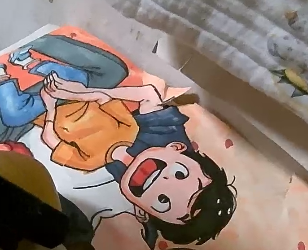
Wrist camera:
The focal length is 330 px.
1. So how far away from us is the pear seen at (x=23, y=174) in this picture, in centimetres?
16.0 cm.
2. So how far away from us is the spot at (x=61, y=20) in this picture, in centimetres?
38.1 cm.
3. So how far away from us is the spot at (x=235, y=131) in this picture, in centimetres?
26.1 cm.
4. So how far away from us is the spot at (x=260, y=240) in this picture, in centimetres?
20.1 cm.
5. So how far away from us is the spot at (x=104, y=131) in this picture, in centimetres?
25.0 cm.
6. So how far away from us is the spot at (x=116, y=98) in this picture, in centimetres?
28.0 cm.
